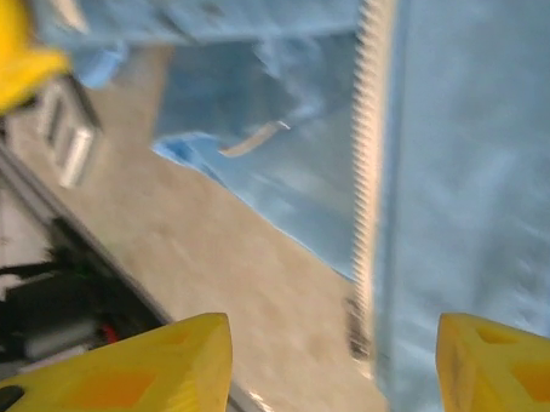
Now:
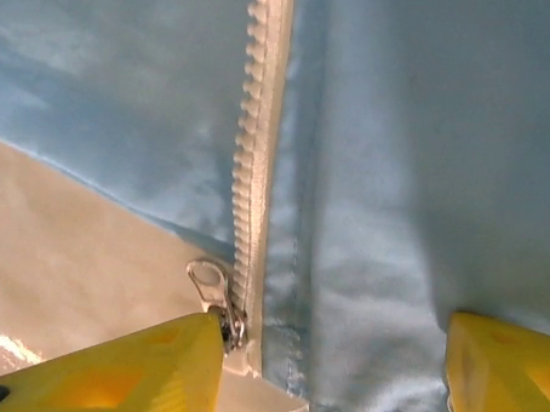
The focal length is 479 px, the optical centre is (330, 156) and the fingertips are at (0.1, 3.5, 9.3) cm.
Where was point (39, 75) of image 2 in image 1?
[293, 195]
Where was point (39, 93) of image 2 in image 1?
[293, 204]
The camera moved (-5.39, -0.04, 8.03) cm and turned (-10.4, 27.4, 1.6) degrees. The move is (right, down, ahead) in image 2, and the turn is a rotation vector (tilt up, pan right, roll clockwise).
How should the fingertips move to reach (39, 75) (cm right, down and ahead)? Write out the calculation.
In image 1: (293, 195)
Lens distortion: small
With the camera's turn undone = (293, 195) rotated by (10.4, -27.4, -1.6) degrees = (32, 110)
Disparity in y = 110 - 75 = 35 px
Pixels from centre = 110 - 156 = -46 px
Depth = (focal length · move down - pixels from centre · move ahead) / disparity = (479 · (-0.04) - (-46) · 8.03) / 35 = (-19.16 - (-369.38)) / 35 = 350.22 / 35 = 10.0 cm
Right of the camera = (x - centre x) · depth / focal length = (39 - 330) · 10.0 / 479 = -6.1 cm
Down from the camera = (y - centre y) · depth / focal length = (75 - 156) · 10.0 / 479 = -1.7 cm
Offset = (right, down, depth) - fingertips = (-6.1, -1.7, 10.0) - (0.1, 3.5, 9.3) = (-6.2, -5.2, 0.7) cm
Between the fingers? no
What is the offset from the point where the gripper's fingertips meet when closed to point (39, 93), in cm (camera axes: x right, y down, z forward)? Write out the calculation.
In image 1: (293, 204)
Lens distortion: small, but the shift is too small to rely on once the turn is undone
Depth by eye ≈ 10.4 cm
Right of the camera = (x - centre x) · depth / focal length = (39 - 330) · 10.4 / 479 = -6.3 cm
Down from the camera = (y - centre y) · depth / focal length = (93 - 156) · 10.4 / 479 = -1.4 cm
Offset = (right, down, depth) - fingertips = (-6.3, -1.4, 10.4) - (0.1, 3.5, 9.3) = (-6.4, -4.9, 1.1) cm
Between the fingers? no
